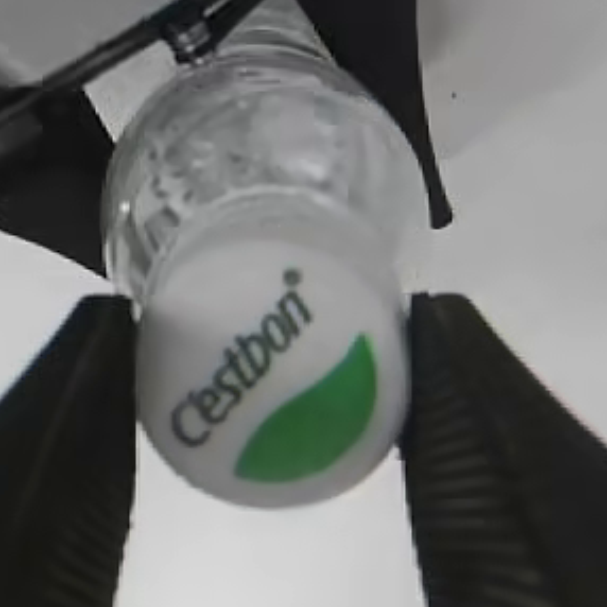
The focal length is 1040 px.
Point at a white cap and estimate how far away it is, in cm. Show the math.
Pixel: (272, 340)
Endpoints: (273, 217), (273, 506)
Span in pixels = 506 - 217 = 289 px
True span ≈ 3.1 cm
Depth = focal length × true span / span in pixels = 1040 × 3.1 / 289 = 11.2 cm
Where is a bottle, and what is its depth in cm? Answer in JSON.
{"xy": [287, 279], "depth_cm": 10.9}
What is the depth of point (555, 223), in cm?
29.0
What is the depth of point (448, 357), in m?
0.100
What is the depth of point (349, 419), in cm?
11.0
